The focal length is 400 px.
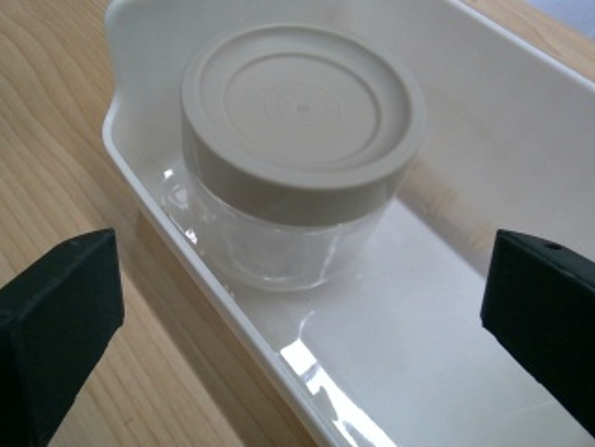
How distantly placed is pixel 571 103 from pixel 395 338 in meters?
0.115

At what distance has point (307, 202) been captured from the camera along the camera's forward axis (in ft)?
0.366

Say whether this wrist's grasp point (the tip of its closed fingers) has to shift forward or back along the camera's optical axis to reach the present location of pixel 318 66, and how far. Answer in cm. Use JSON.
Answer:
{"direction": "forward", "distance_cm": 3.2}

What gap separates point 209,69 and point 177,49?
0.051 meters

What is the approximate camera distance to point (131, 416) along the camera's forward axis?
0.149m

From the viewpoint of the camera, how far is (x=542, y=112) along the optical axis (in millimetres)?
166

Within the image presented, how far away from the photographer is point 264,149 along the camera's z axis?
0.119 metres

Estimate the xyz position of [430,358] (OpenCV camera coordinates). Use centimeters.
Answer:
(5.8, 5.9, 18.1)

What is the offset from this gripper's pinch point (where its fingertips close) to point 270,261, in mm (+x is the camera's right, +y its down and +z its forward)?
(-10, 6, 42)

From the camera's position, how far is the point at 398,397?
170 millimetres

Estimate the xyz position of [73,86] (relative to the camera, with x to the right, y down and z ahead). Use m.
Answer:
(-0.137, -0.084, 0.236)

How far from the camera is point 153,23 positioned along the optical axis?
15.4 centimetres

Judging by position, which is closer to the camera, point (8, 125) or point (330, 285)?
point (330, 285)

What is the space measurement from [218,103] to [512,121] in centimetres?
12.5

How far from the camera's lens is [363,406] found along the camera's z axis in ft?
0.543

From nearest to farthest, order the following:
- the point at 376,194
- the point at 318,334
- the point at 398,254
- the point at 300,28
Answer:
the point at 376,194 < the point at 300,28 < the point at 318,334 < the point at 398,254

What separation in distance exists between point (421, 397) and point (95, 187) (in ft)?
0.598

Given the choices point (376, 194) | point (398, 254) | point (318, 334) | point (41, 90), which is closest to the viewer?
point (376, 194)

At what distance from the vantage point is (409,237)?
0.696 ft

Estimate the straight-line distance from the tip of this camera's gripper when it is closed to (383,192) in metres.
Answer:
0.033

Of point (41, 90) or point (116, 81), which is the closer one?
point (116, 81)

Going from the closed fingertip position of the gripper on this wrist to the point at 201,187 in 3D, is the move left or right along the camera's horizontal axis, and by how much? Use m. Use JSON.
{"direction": "left", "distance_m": 0.030}

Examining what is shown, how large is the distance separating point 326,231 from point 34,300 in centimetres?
9.5

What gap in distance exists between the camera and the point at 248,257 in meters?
0.154

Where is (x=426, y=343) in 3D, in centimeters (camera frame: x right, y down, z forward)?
(5.7, 5.3, 18.4)

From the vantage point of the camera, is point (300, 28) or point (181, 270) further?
point (181, 270)

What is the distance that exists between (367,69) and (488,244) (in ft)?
0.369
